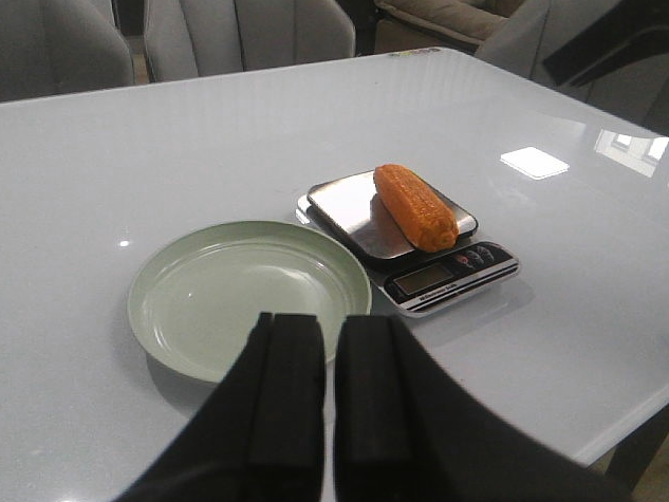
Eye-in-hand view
**Question:** 60 cm: is point (185, 48) farther than that from the camera? Return JSON.
**Answer:** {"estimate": true}

**Question:** 20 cm: is point (559, 400) farther than that from the camera? Return JSON.
**Answer:** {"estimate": true}

**Question:** 20 cm: is point (154, 441) farther than that from the camera? Return JSON.
**Answer:** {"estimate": true}

**Question:** 180 cm: is point (592, 154) farther than that from the camera? Return JSON.
**Answer:** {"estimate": false}

**Question:** 200 cm: is point (247, 55) farther than that from the camera? Return JSON.
**Answer:** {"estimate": false}

